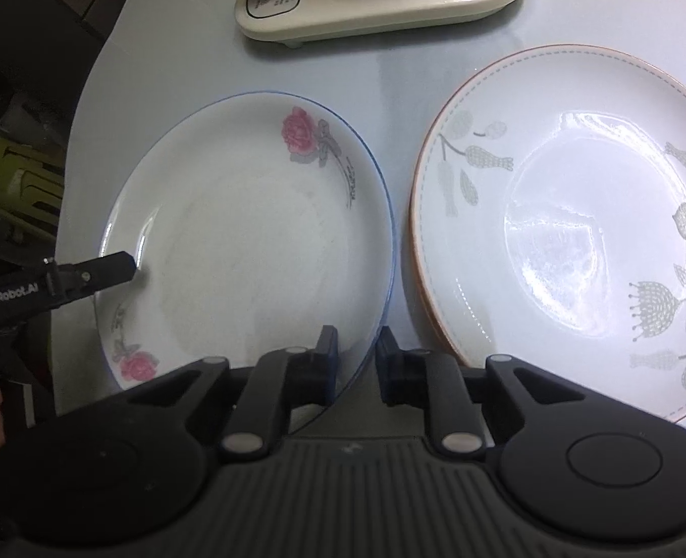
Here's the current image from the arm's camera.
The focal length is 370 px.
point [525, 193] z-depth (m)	0.167
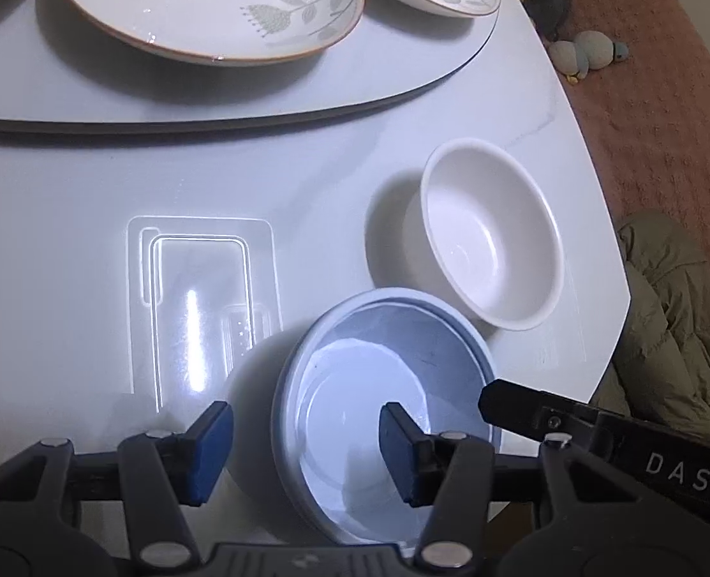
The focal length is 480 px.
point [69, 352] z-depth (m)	0.185
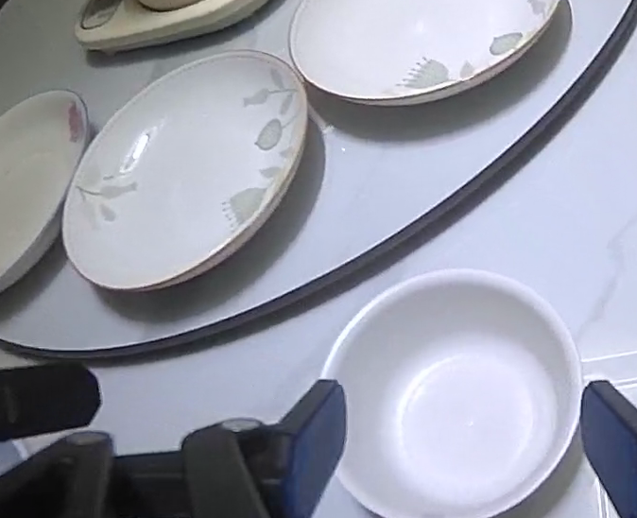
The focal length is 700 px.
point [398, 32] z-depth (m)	0.454
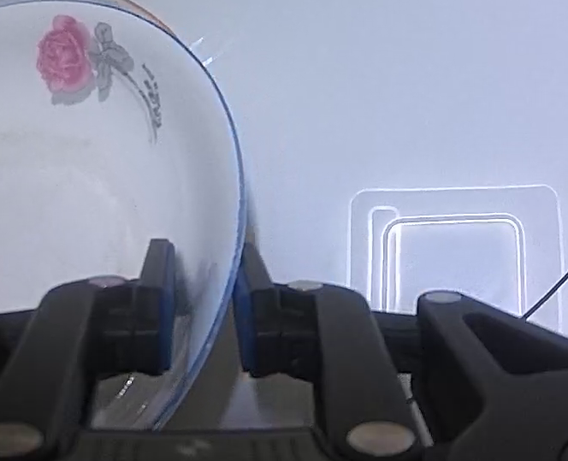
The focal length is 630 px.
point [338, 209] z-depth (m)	0.224
